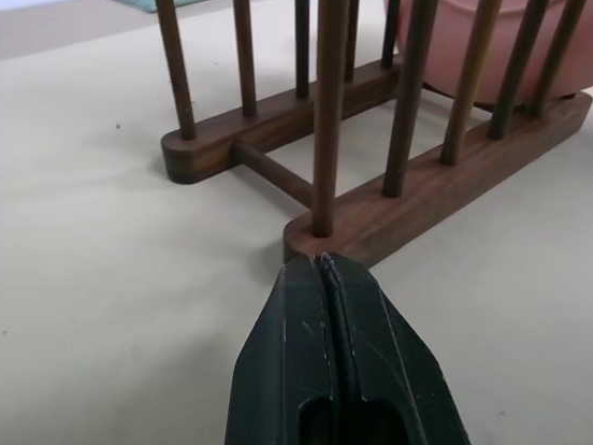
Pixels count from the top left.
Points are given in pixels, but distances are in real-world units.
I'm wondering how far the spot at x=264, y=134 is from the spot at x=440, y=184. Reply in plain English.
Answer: Straight line: 9.6 centimetres.
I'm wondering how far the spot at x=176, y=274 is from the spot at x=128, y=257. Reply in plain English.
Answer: Straight line: 2.4 centimetres.
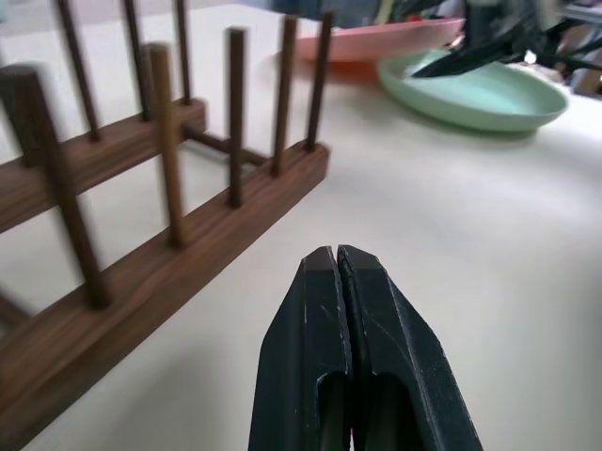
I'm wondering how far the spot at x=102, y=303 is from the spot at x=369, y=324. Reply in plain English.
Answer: Straight line: 10.3 centimetres.
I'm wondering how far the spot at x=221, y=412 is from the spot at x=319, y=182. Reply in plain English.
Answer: Straight line: 15.5 centimetres.
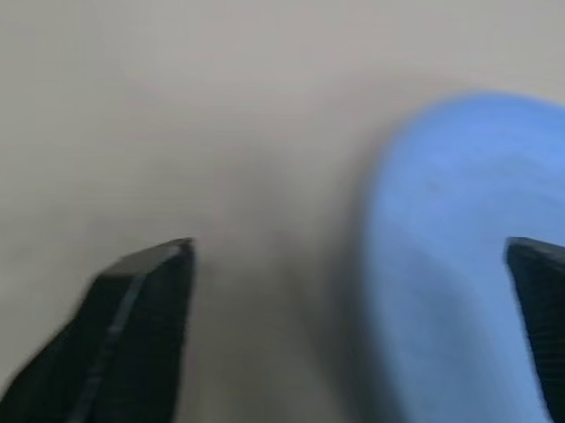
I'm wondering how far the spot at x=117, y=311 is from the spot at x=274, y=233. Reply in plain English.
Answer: Straight line: 7.3 centimetres.
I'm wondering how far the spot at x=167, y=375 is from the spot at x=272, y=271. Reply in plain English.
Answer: Straight line: 5.2 centimetres.
